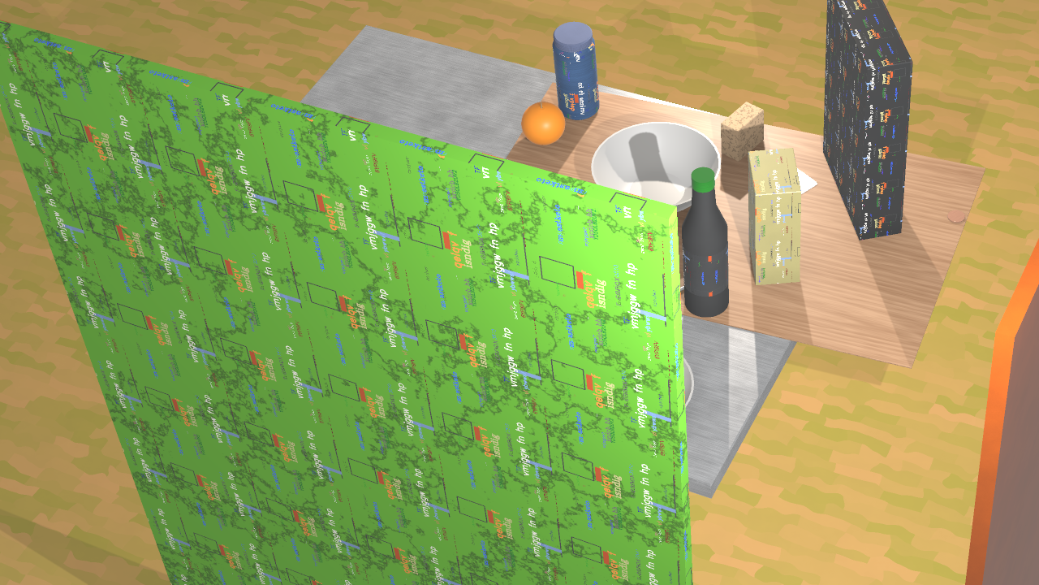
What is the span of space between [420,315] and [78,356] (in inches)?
63.95

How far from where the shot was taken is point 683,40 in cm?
427.5

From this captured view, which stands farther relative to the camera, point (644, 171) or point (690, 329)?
point (644, 171)

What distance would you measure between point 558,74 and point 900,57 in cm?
57.9

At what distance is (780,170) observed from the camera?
8.520 ft

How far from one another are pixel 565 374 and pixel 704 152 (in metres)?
0.679

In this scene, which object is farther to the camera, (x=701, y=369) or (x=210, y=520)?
(x=210, y=520)

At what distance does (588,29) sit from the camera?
113.34 inches

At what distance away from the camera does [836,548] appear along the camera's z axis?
10.792ft

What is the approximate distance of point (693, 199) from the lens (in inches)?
99.62

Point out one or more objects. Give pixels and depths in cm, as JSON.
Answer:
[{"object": "jar", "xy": [575, 71], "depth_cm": 288.8}, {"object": "coin", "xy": [956, 216], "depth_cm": 274.3}]

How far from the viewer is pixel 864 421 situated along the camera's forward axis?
347.7cm

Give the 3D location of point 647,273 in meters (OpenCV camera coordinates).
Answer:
(0.134, -0.020, 2.069)

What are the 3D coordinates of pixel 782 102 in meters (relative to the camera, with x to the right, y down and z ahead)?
(0.547, -0.395, 4.100)

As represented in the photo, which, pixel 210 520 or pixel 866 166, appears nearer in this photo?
pixel 866 166

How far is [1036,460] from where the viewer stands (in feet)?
8.082

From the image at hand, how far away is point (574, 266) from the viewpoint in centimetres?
211.8

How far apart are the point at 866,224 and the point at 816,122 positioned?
1.369 metres
